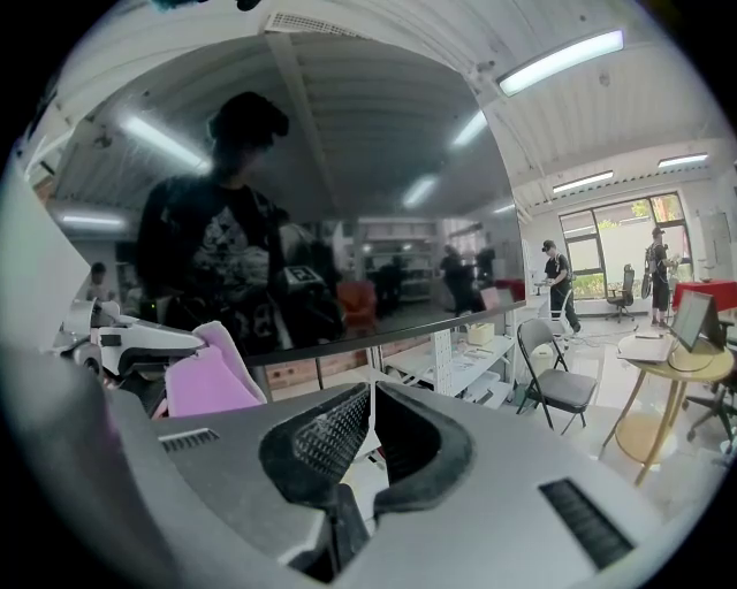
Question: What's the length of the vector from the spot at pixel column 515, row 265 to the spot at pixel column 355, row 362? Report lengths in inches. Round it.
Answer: I get 47 in.

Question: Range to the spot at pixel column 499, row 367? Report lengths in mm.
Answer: Maybe 1436 mm.

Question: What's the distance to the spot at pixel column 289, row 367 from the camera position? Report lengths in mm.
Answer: It's 1033 mm away.

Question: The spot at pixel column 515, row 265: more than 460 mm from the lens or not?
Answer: no

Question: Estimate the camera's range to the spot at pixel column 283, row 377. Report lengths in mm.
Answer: I'd estimate 1001 mm.

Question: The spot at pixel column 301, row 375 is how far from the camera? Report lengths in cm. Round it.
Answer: Close to 106 cm.

